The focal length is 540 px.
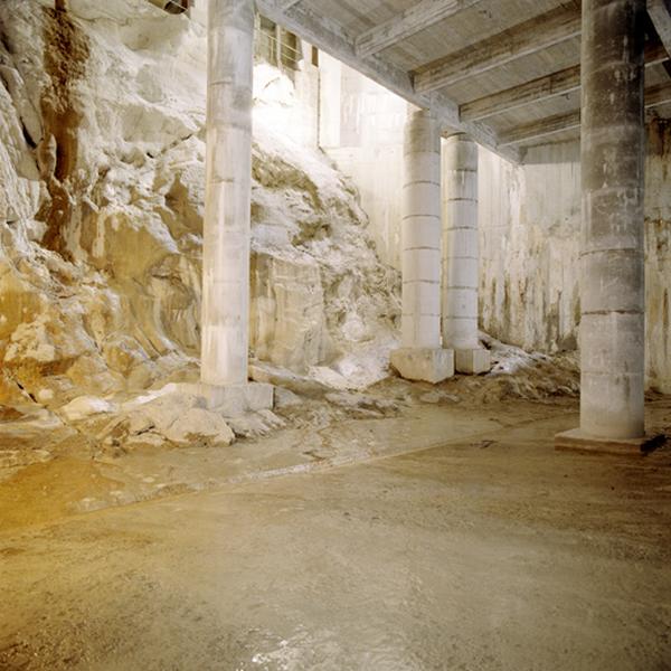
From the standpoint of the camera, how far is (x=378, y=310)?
15.8 metres

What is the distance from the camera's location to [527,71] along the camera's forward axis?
12.5 m

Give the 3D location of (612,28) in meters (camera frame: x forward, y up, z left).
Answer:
(7.09, 4.02, -3.62)

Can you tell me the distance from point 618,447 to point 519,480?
6.81 ft

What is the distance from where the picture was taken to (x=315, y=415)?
9.20 meters

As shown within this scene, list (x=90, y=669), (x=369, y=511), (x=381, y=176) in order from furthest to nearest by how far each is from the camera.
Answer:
1. (x=381, y=176)
2. (x=369, y=511)
3. (x=90, y=669)

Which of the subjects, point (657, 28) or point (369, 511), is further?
point (657, 28)

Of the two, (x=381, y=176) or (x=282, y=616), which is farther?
(x=381, y=176)

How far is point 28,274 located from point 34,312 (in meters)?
0.75

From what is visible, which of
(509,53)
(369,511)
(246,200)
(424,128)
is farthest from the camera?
(424,128)

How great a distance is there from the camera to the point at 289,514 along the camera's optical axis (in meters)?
4.30

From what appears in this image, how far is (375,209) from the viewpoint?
683 inches

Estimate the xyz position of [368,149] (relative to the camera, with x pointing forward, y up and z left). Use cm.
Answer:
(1762, 606, -107)

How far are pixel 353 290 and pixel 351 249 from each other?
139cm

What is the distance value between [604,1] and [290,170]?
30.6 feet

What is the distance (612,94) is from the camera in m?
7.08

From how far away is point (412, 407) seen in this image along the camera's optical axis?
11039 millimetres

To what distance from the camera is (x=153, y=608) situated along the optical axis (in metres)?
2.75

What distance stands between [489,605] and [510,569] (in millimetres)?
496

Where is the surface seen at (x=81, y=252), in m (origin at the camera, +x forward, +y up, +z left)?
(10.86, 1.67, 5.10)

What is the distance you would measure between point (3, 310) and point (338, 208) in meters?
9.77

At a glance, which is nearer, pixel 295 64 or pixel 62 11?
pixel 62 11

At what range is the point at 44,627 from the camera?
2582 mm
